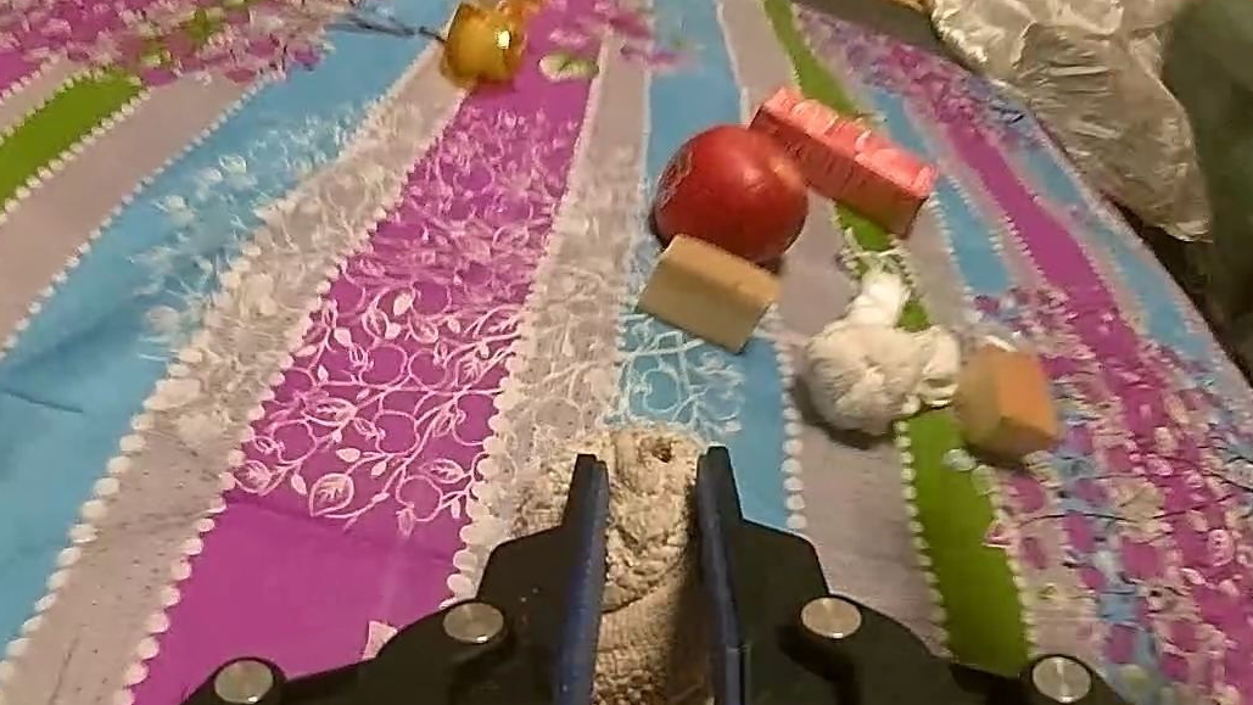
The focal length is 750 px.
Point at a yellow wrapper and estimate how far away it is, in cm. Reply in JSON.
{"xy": [486, 42], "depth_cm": 43.9}
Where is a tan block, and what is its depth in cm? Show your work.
Position in the image: (710, 292)
Edge pixels: (654, 268), (762, 317)
Size in the image = sqrt((762 - 654)^2 + (317 - 268)^2) = 119 px
True size: about 5.0 cm
Depth = focal length * true size / size in the image = 750 * 5.0 / 119 = 31.5 cm
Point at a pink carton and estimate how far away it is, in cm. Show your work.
Position in the image: (840, 156)
Edge pixels: (759, 110), (922, 207)
Size in the image = sqrt((922 - 759)^2 + (207 - 110)^2) = 190 px
True size: about 12.9 cm
Depth = focal length * true size / size in the image = 750 * 12.9 / 190 = 50.9 cm
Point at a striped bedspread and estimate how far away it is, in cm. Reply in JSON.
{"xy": [42, 250], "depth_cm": 22.3}
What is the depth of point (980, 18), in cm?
108.4
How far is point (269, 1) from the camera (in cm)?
44.8
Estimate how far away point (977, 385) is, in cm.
32.8
